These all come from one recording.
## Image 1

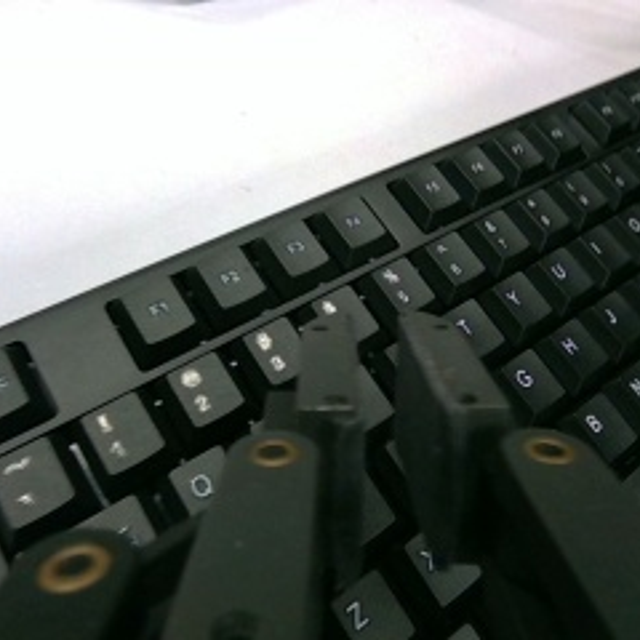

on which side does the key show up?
left
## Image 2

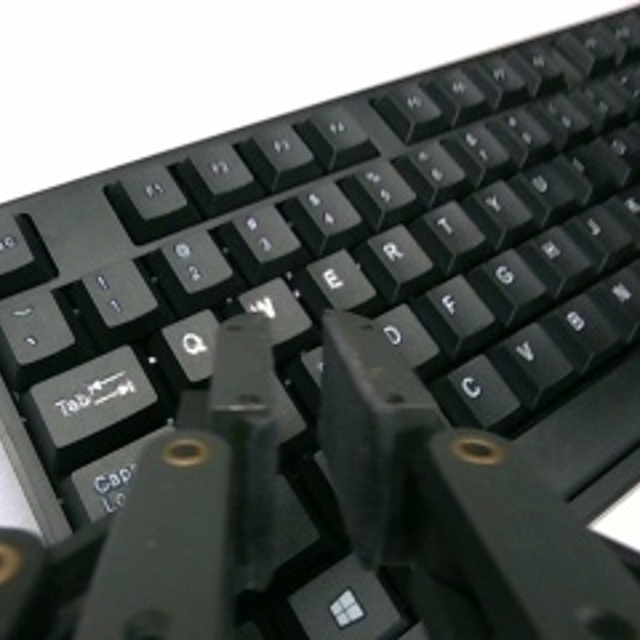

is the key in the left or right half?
left
